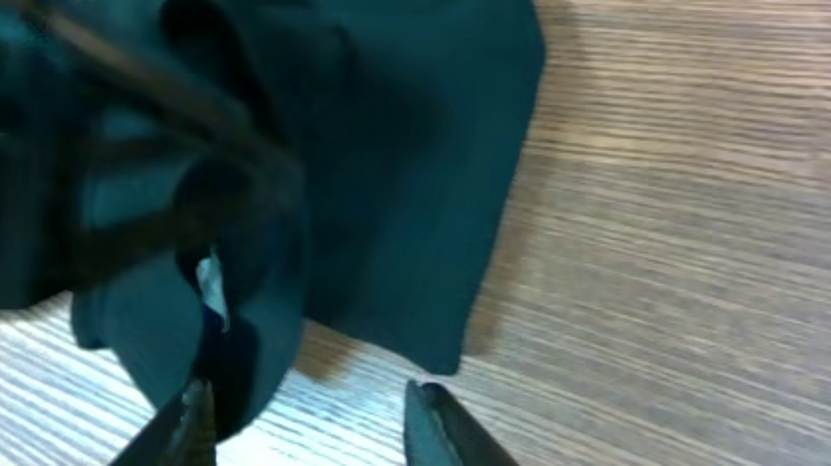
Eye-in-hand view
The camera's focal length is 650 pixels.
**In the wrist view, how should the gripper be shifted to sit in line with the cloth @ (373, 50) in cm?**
right 1.9, up 0.8

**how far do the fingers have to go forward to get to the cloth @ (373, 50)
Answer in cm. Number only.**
18.8

